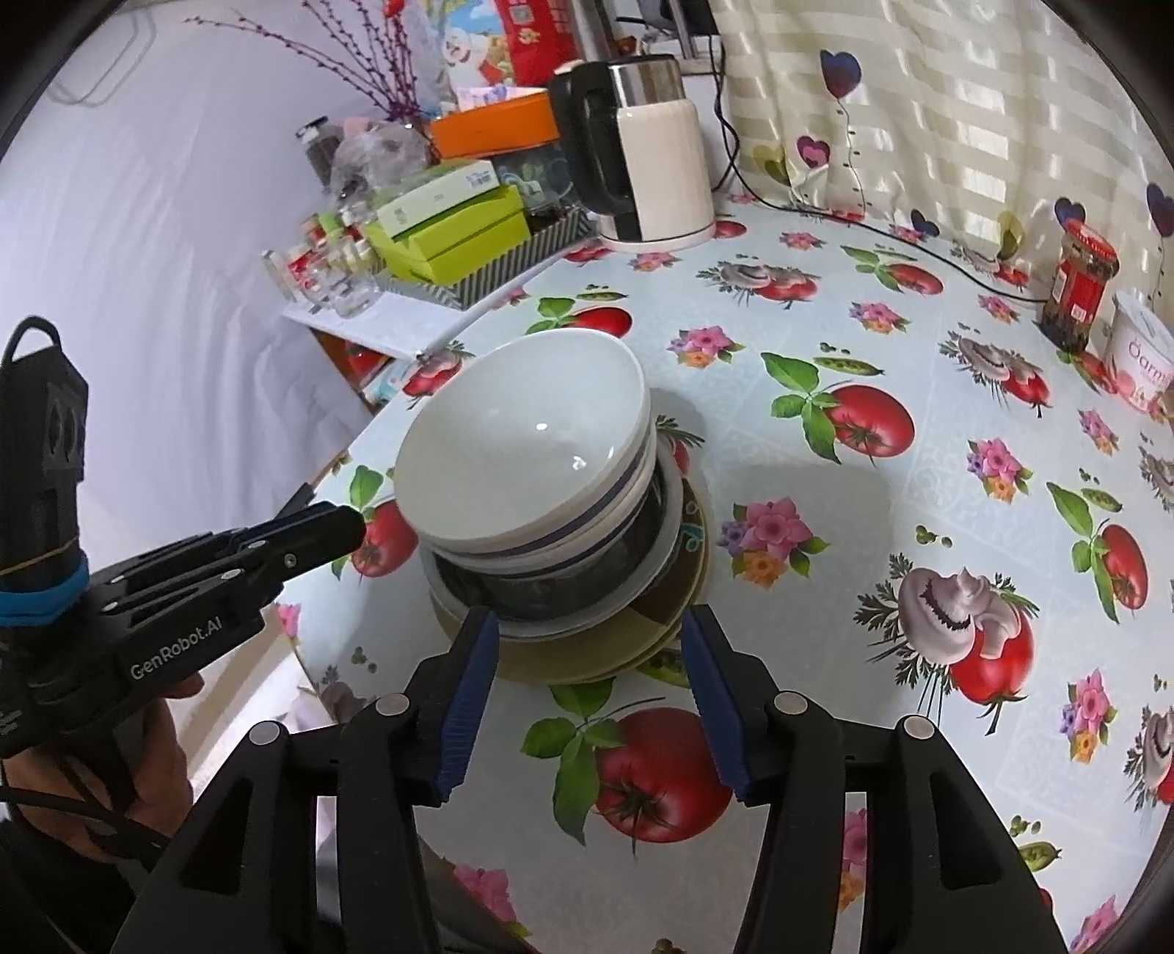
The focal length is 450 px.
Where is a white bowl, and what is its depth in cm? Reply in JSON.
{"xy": [540, 425], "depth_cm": 18.8}
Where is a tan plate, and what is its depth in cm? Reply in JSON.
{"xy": [580, 657], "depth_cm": 18.9}
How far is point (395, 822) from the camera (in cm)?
4.8
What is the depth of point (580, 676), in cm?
18.4
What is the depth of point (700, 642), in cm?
10.0
